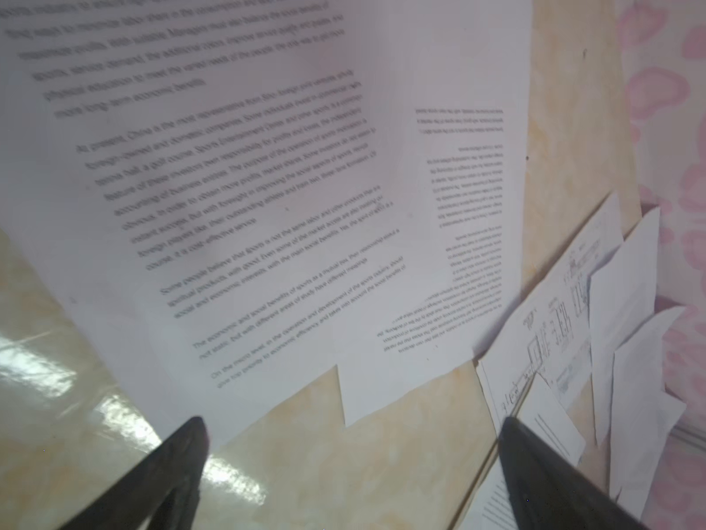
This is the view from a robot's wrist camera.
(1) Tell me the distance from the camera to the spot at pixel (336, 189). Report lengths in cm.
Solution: 18.0
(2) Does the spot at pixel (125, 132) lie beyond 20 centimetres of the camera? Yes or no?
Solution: no
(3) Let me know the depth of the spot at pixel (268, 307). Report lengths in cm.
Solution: 17.0
